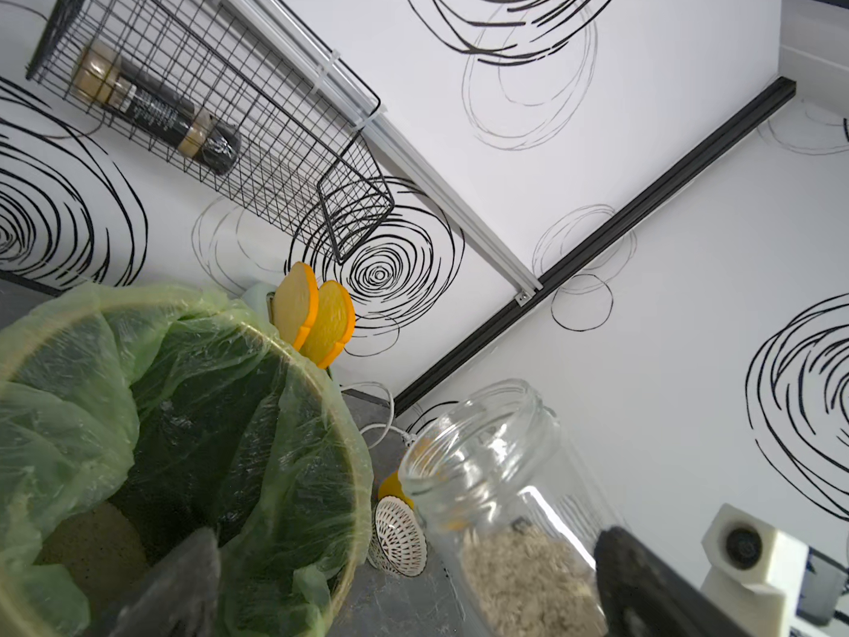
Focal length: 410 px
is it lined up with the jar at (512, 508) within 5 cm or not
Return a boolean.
false
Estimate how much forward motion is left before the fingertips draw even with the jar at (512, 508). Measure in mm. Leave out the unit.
52
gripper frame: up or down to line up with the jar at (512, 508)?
down
